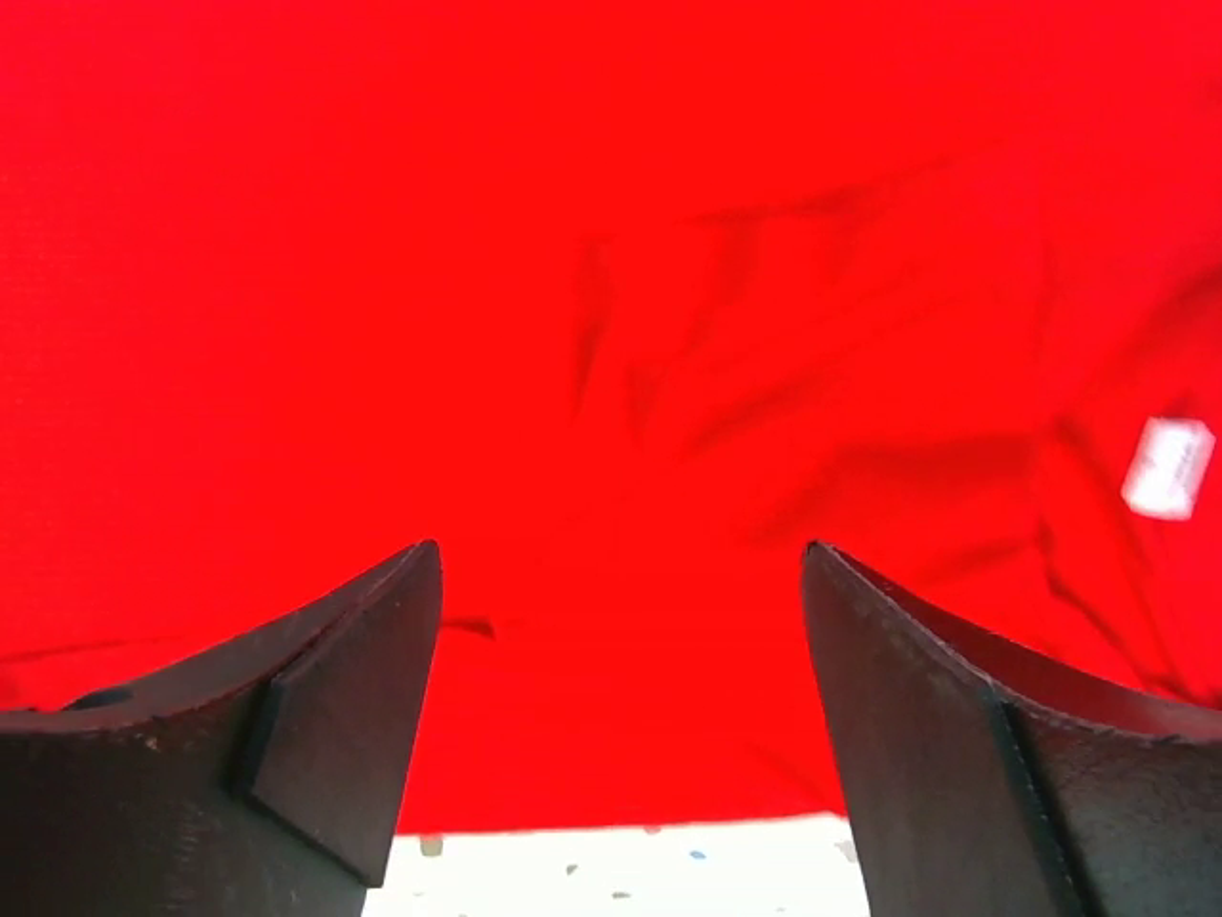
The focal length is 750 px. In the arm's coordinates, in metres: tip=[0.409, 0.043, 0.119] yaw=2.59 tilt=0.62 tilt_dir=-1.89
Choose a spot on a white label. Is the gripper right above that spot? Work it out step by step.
White label: pixel (1167, 465)
Where the gripper would land: (673, 438)
Offset right in the picture ≈ 0.151 m
Offset up in the picture ≈ -0.002 m
Picture right, in the arm's axes = (cos(yaw), sin(yaw)) = (cos(2.59), sin(2.59)) = (-0.852, 0.524)
Picture up, in the arm's axes = (-sin(yaw), cos(yaw)) = (-0.524, -0.852)
Move = offset right × picture right + offset up × picture up = 0.151 × (-0.852, 0.524) + (-0.002) × (-0.524, -0.852) = (-0.128, 0.081) m
Goal = tip + move = (0.409, 0.043) + (-0.128, 0.081) = (0.281, 0.124) m
Distance to move = √((-0.128)² + 0.081²) = 0.151 m
Lined up (within 0.02 m)? 0.151 ≥ 0.02, so no
